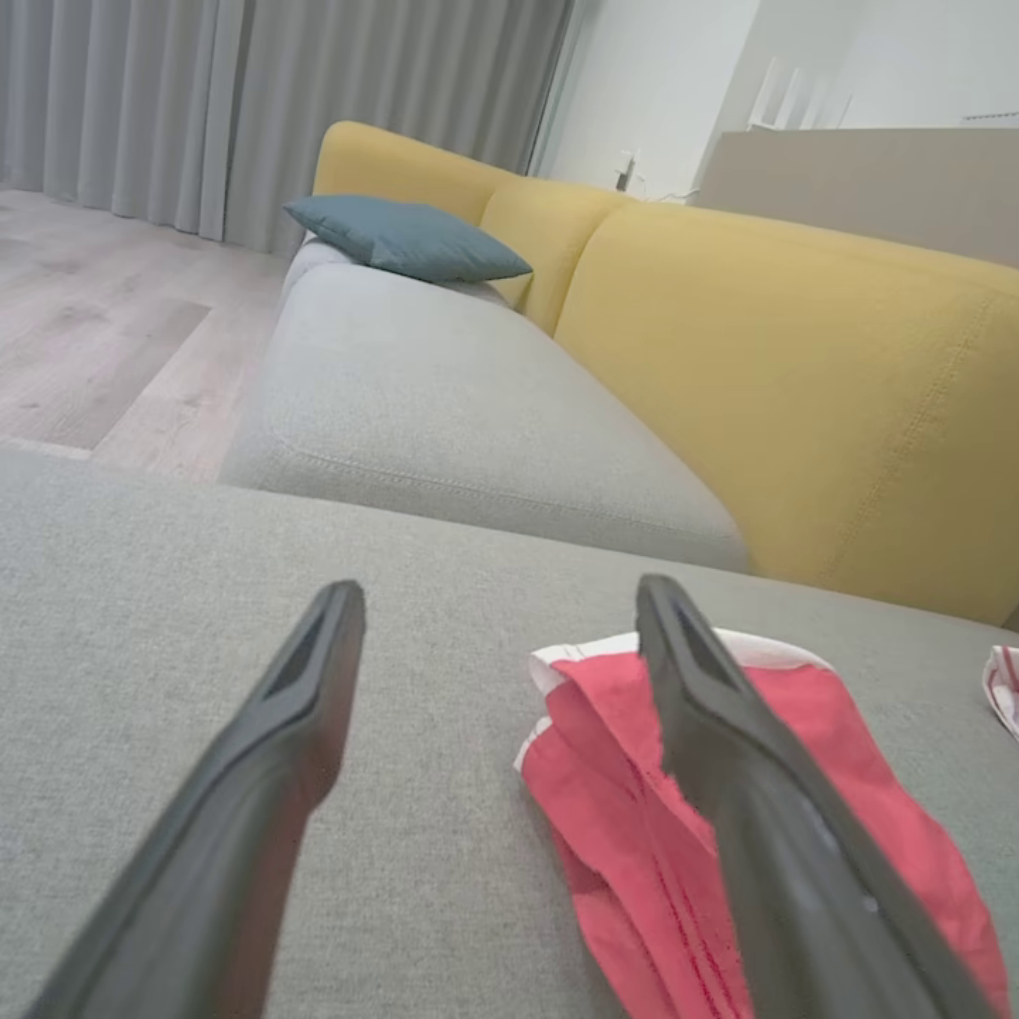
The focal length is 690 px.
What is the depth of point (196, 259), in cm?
286.4
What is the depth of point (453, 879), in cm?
23.2
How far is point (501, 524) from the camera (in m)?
0.675
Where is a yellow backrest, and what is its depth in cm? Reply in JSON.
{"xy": [888, 391], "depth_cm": 69.3}
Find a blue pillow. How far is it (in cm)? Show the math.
Position in the image: (404, 238)
Endpoints: (285, 205), (530, 270)
Apparent size = √((530 - 285)² + (270 - 205)²) = 253 px
Actual size ≈ 65.6 cm
Depth = focal length × actual size / apparent size = 690 × 65.6 / 253 = 178.9 cm
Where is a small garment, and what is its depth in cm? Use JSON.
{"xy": [637, 839], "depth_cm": 21.6}
